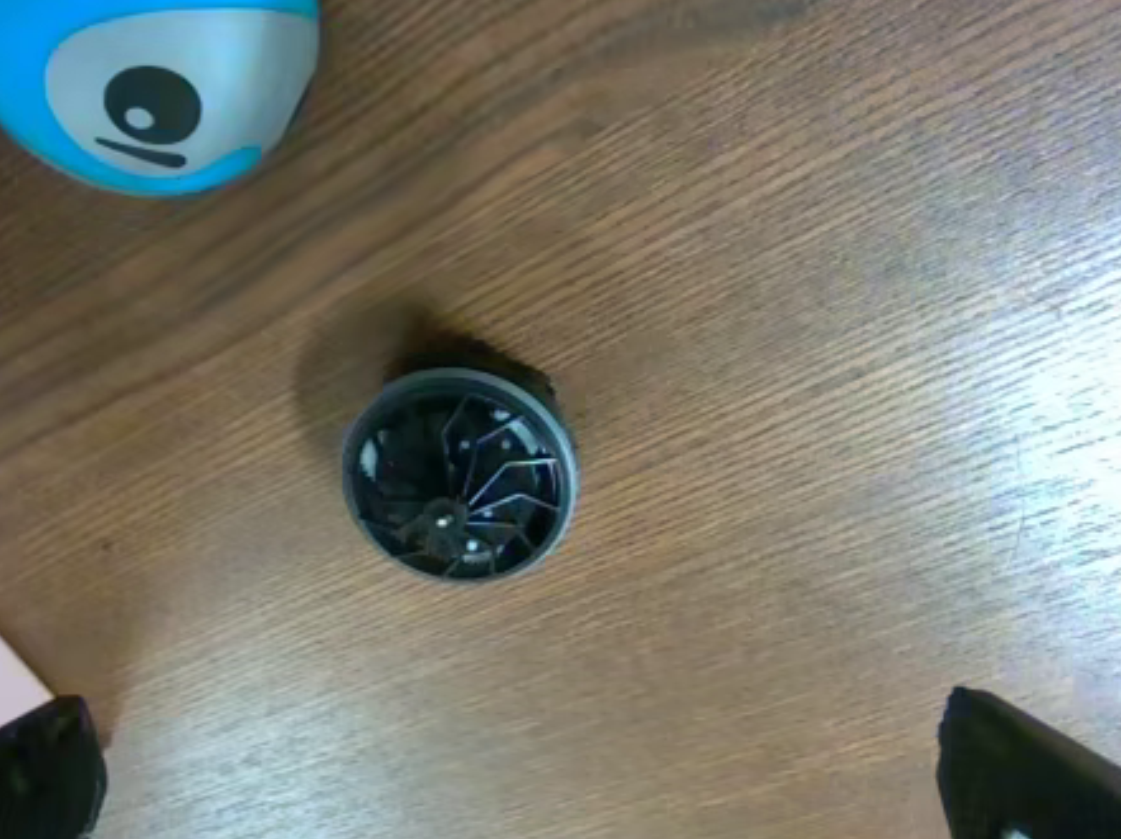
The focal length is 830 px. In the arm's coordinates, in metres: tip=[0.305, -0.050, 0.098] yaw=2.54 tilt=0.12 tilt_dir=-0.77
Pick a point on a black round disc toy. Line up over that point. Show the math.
Black round disc toy: at (457, 460)
Spot straight below the gripper: (546, 443)
Gap right in the image ≈ -0.019 m
Gap up in the image ≈ -0.003 m
Image right, in the arm's axes = (cos(yaw), sin(yaw)) = (cos(2.54), sin(2.54)) = (-0.824, 0.566)
Image up, in the arm's axes = (-sin(yaw), cos(yaw)) = (-0.566, -0.824)
Move = gap right · image right + gap up · image up = -0.019 · (-0.824, 0.566) + (-0.003) · (-0.566, -0.824) = (0.017, -0.008) m
Target = tip + move = (0.305, -0.050) + (0.017, -0.008) = (0.322, -0.058) m
Length of the move = √(0.017² + (-0.008)²) = 0.019 m
Lined up before the move (within 0.02 m)? 0.019 < 0.02, so yes
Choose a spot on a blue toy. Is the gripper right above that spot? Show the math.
Blue toy: at (140, 79)
Spot straight below the gripper: (546, 443)
Gap right in the image ≈ -0.059 m
Gap up in the image ≈ 0.071 m
Image right, in the arm's axes = (cos(yaw), sin(yaw)) = (cos(2.54), sin(2.54)) = (-0.824, 0.566)
Image up, in the arm's axes = (-sin(yaw), cos(yaw)) = (-0.566, -0.824)
Move = gap right · image right + gap up · image up = -0.059 · (-0.824, 0.566) + 0.071 · (-0.566, -0.824) = (0.008, -0.092) m
Target = tip + move = (0.305, -0.050) + (0.008, -0.092) = (0.313, -0.142) m
Length of the move = √(0.008² + (-0.092)²) = 0.092 m
Lined up (within 0.02 m)? 0.092 ≥ 0.02, so no
